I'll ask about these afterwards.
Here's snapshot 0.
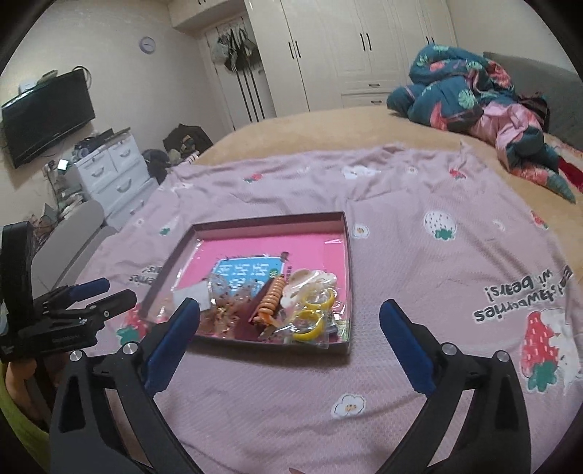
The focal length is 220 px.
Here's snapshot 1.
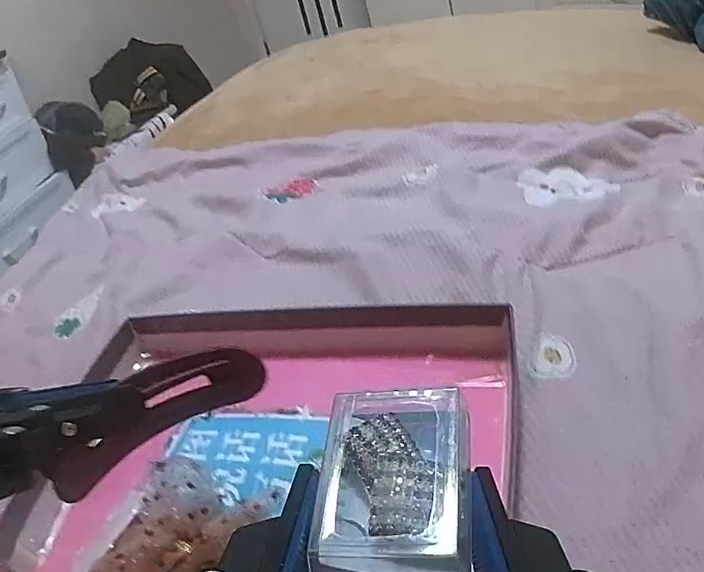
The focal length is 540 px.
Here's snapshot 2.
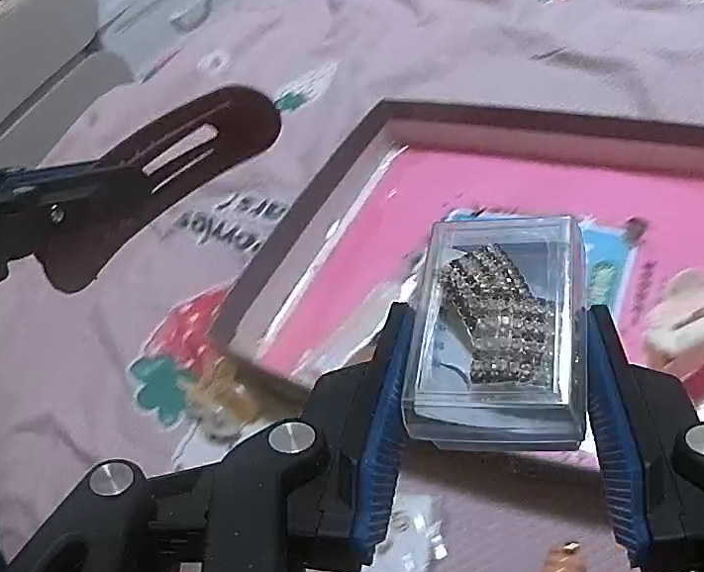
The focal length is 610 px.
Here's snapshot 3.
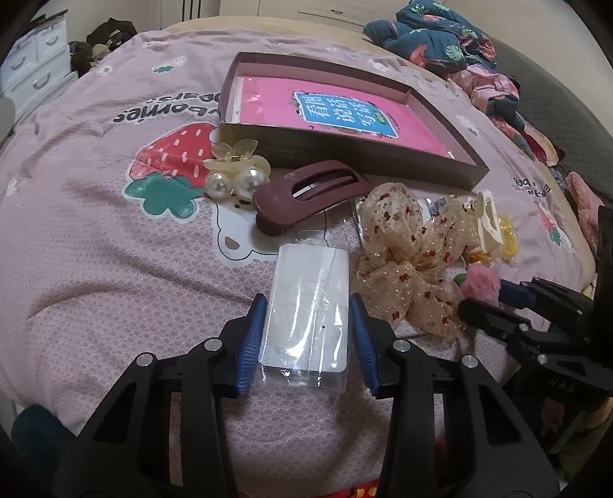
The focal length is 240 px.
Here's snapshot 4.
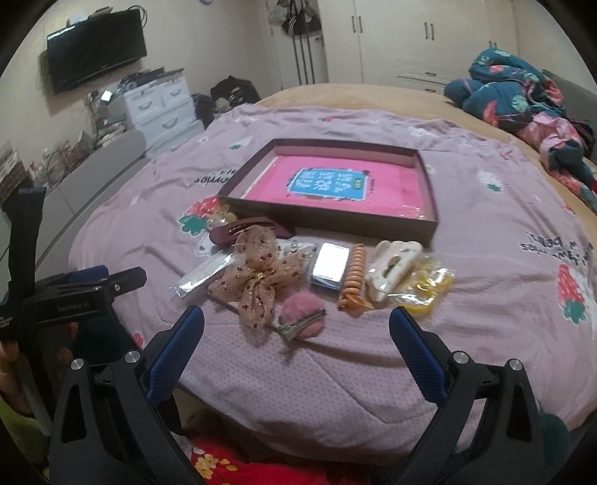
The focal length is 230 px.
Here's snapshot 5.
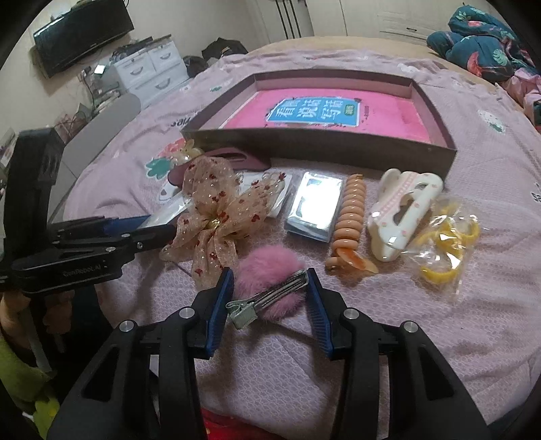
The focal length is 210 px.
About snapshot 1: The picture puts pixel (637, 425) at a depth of 260 millimetres.
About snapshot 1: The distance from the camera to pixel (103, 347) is 433 millimetres.
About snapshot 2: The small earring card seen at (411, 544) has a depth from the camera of 253 millimetres.
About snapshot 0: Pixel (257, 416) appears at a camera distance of 178 millimetres.
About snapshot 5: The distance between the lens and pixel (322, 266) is 129 millimetres.
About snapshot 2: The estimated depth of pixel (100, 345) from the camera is 417 millimetres.
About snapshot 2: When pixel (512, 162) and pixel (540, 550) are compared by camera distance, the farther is pixel (512, 162).
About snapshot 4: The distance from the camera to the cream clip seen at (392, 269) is 210 millimetres.
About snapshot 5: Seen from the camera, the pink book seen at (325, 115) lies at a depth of 240 millimetres.
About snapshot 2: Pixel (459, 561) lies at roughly 252 millimetres from the camera.
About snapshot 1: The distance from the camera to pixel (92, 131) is 1695 millimetres.
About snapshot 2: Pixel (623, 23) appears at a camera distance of 451 millimetres.
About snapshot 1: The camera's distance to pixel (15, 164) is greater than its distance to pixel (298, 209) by 803 millimetres.
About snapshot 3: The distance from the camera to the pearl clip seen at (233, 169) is 141 millimetres.
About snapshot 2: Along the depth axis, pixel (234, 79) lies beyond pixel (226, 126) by 374 millimetres.
